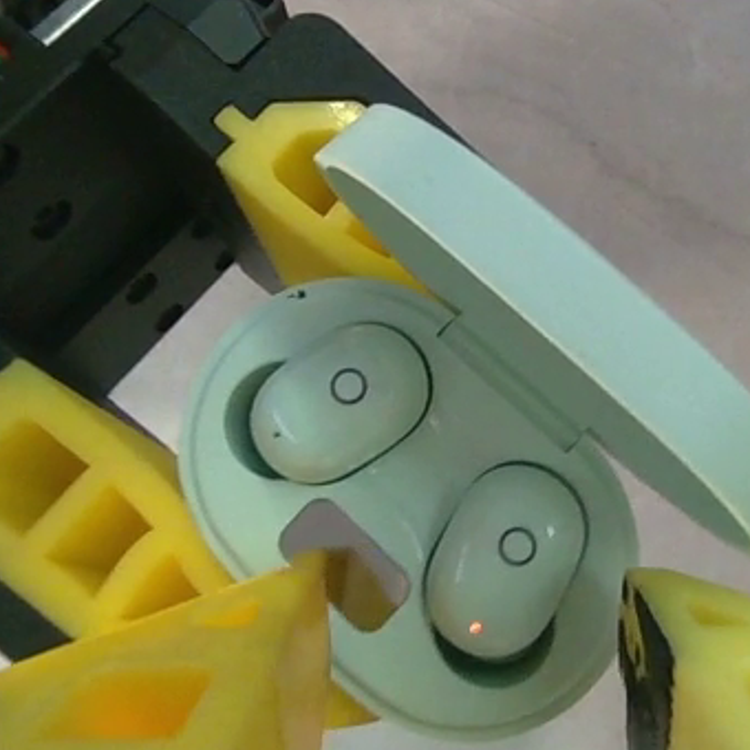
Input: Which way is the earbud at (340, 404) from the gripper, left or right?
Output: Left.
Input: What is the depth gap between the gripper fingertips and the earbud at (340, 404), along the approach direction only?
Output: 1.5 cm.
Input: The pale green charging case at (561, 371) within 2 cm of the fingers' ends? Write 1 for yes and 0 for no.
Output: 0
